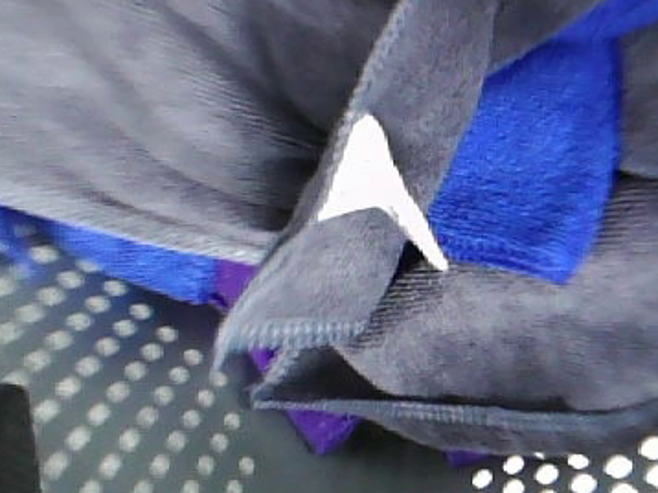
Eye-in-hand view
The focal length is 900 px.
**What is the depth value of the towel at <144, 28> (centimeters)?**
22.2

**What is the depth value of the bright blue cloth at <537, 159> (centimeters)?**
20.8

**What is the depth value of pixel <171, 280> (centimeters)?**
27.5

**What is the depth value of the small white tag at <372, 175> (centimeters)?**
18.2

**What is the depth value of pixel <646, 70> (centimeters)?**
19.5

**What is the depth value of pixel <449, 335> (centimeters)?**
23.0

